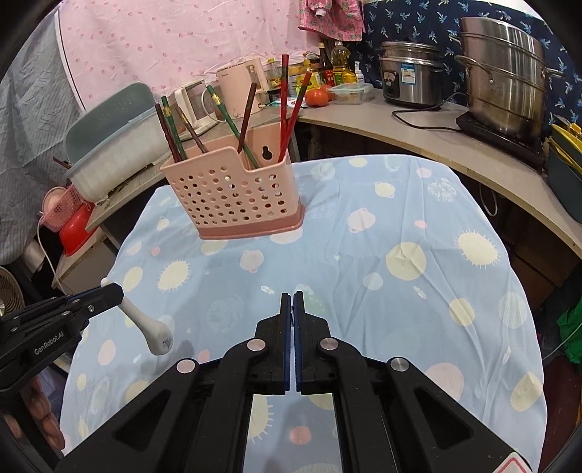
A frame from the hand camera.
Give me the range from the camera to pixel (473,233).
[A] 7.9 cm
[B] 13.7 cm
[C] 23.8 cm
C

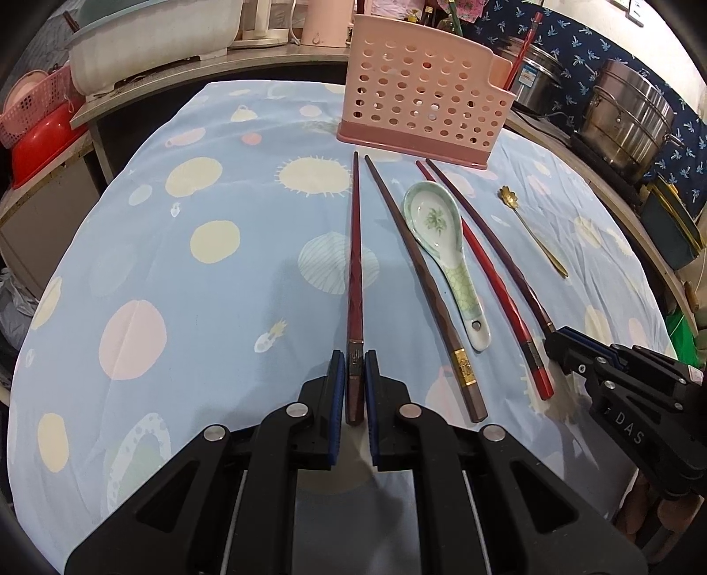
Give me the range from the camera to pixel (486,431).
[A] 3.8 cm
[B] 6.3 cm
B

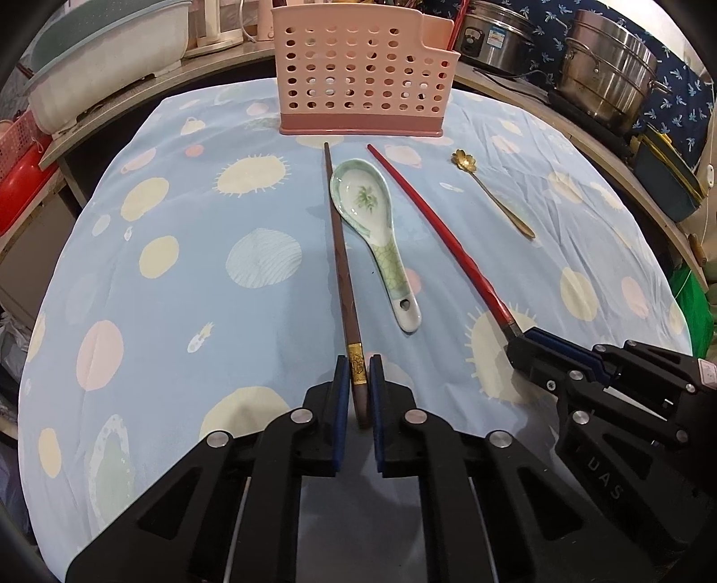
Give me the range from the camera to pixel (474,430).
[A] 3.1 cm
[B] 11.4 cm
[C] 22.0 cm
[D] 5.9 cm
B

